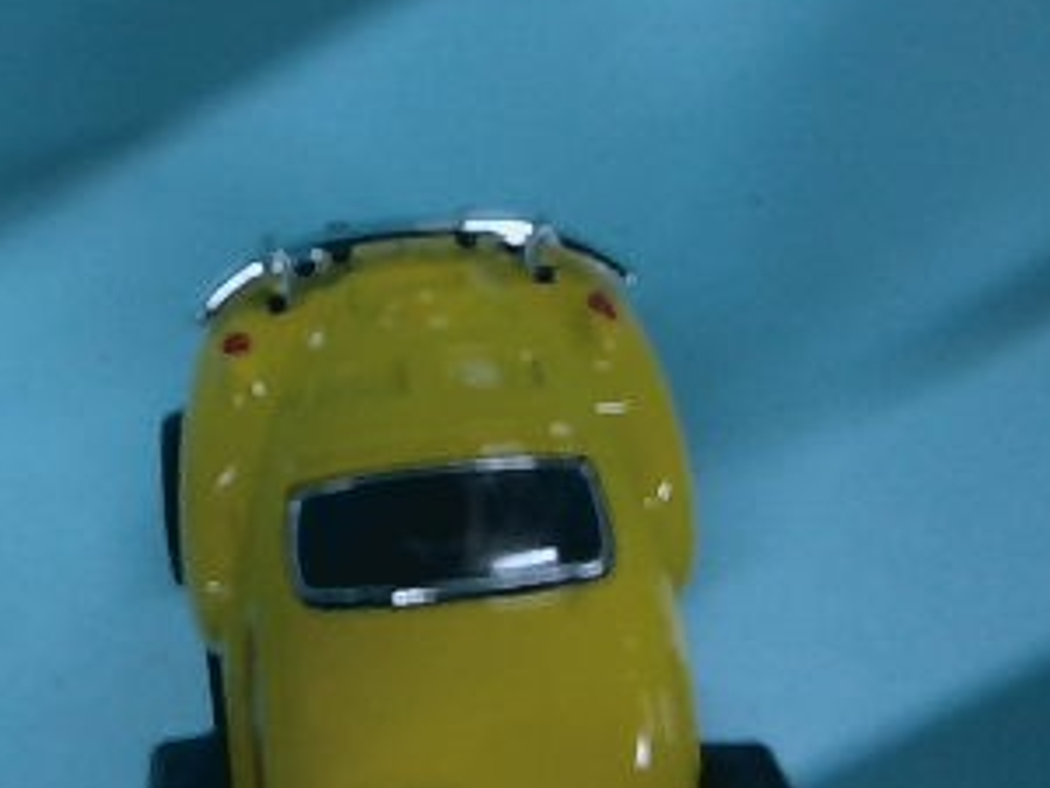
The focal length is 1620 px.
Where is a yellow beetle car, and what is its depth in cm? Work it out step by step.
Position in the image: (425, 457)
Opposite edges: (216, 674), (680, 646)
Apparent size = sqrt((680 - 216)^2 + (674 - 646)^2) = 465 px
Real size: about 4.1 cm
Distance from the camera = focal length * real size / apparent size = 1620 * 4.1 / 465 = 14.3 cm
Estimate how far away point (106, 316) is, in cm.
17.9
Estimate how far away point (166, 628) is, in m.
0.182
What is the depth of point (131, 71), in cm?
17.5
